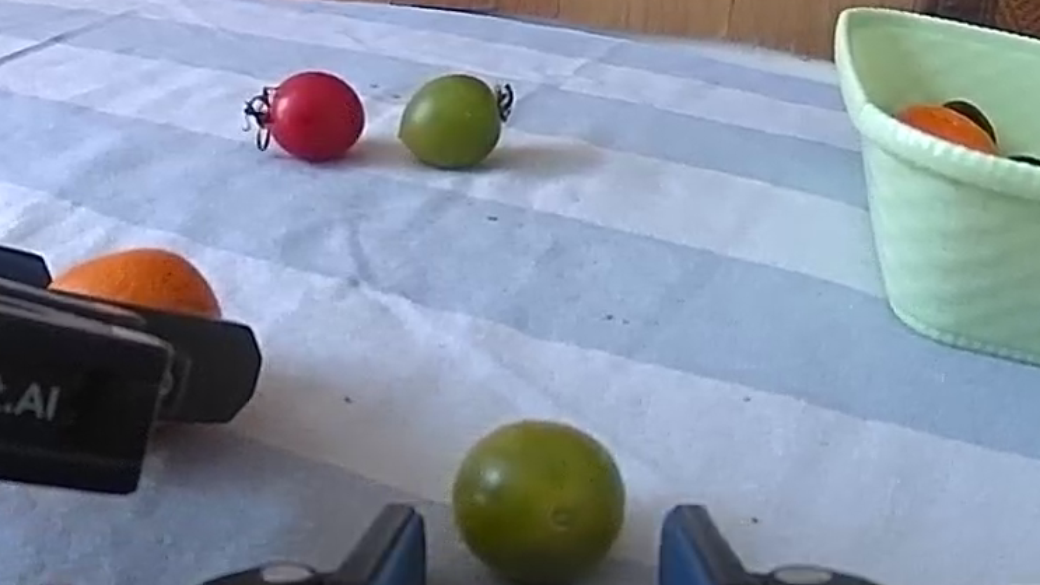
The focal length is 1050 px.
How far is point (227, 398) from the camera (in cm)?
17.6
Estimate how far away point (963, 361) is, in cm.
24.1
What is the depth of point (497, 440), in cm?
16.6
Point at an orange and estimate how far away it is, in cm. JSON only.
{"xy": [177, 279], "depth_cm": 19.3}
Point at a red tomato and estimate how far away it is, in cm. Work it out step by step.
Location: (308, 115)
Opposite edges: (258, 138), (359, 99)
Size in the image = sqrt((359 - 258)^2 + (138 - 99)^2) = 108 px
True size ≈ 3.4 cm
Distance from the camera = focal length * true size / size in the image = 1050 * 3.4 / 108 = 33.1 cm
